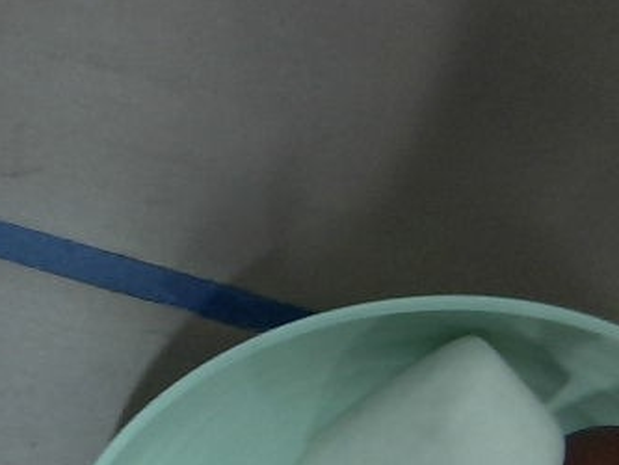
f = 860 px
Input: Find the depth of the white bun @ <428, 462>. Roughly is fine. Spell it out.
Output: one hundred ninety-three millimetres
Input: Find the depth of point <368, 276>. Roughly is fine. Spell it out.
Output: two hundred nineteen millimetres
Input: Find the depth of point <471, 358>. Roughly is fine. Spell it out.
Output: one hundred ninety-nine millimetres
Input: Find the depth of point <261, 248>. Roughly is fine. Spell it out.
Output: two hundred sixteen millimetres
